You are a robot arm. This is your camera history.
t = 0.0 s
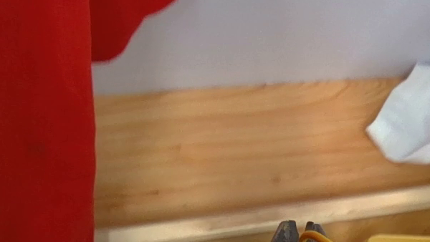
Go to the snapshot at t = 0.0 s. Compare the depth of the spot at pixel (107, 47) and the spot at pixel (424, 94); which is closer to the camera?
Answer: The spot at pixel (107, 47).
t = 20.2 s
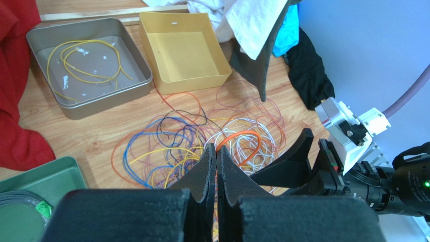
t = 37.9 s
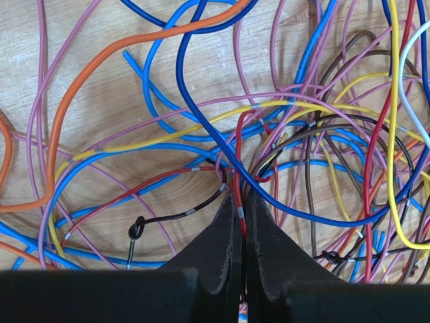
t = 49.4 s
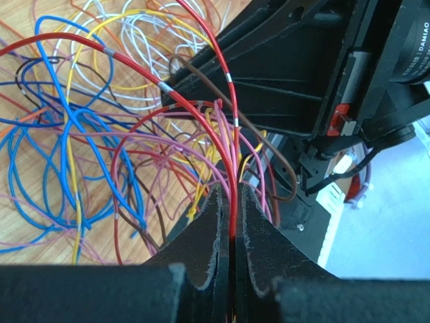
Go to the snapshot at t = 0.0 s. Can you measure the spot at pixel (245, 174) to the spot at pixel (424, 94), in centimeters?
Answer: 20.6 centimeters.
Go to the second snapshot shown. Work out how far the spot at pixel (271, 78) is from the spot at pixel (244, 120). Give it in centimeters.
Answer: 18.9 centimeters.
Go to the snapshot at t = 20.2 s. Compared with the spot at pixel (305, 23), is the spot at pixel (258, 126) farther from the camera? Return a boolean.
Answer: False
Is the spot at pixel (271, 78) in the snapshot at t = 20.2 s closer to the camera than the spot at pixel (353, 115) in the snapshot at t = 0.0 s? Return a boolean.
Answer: False
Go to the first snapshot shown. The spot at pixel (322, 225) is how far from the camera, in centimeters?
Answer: 39.6 centimeters.
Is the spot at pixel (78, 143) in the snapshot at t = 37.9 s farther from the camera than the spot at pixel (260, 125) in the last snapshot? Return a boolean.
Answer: False
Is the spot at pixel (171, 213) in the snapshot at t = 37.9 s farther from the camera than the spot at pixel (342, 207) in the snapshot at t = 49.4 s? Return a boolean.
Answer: False
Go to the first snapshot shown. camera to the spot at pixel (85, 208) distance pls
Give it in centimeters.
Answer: 26.0 centimeters.
